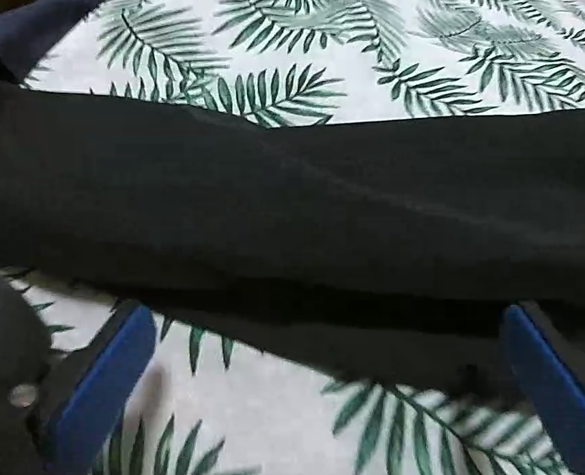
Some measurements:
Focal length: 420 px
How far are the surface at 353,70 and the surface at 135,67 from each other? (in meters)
The direct distance between the surface at 353,70 and the surface at 135,67 works out to 0.140 metres.
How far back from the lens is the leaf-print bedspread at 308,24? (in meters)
By my estimate, the leaf-print bedspread at 308,24 is 0.279 metres from the camera.
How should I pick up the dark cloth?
Pinch a fold and lift gently.
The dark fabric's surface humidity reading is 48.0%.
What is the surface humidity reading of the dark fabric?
The dark fabric's surface humidity reading is 48.0%.
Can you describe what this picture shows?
A piece of dark fabric lies across a pale cloth with a leaf print, with blue-edged gripper fingers reaching in from the lower corners.
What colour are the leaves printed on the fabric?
The printed leaves are green.
